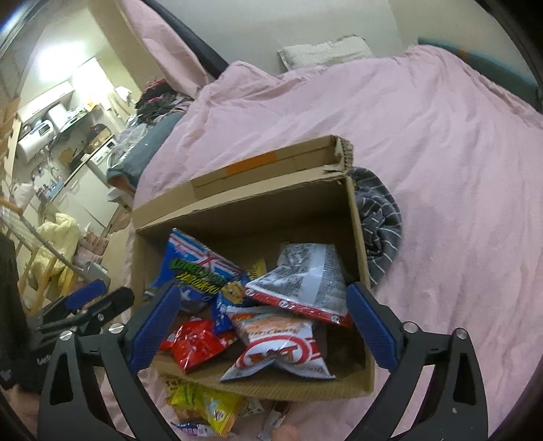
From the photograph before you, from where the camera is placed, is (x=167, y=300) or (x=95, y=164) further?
(x=95, y=164)

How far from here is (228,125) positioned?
659mm

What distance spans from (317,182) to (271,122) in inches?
22.37

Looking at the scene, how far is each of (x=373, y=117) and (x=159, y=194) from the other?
22.49 inches

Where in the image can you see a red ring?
(282, 349)

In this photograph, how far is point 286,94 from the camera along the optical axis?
73.2 cm

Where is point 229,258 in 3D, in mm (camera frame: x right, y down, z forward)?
(-48, 47, 295)

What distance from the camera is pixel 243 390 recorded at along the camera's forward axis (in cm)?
14.4

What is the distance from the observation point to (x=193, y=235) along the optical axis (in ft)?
0.902

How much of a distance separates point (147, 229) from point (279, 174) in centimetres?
22.5

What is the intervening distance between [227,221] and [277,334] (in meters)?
0.134

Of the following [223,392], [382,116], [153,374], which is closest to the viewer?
[223,392]

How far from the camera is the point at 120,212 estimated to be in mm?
2177

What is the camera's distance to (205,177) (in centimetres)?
39.0

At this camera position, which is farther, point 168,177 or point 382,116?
point 168,177

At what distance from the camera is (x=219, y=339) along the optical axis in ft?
0.725

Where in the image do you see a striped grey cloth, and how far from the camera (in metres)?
(380, 217), 0.233 metres

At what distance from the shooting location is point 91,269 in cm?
117.6

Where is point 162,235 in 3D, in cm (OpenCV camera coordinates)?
(-14.1, 1.4, 26.8)
